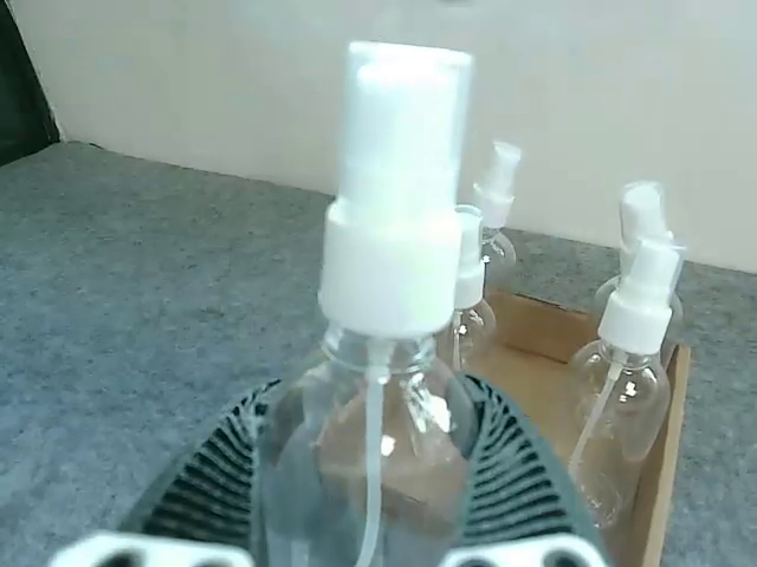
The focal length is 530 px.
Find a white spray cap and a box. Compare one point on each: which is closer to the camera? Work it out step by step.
White spray cap: at (393, 225), depth ≈ 7.4 cm
Box: at (542, 333), depth ≈ 33.7 cm
Comparison: 7.4 < 33.7
Closer: white spray cap
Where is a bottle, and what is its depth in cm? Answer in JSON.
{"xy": [369, 436], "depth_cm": 8.5}
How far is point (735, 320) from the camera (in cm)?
36.9
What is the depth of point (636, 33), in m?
0.365
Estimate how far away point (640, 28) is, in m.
0.363
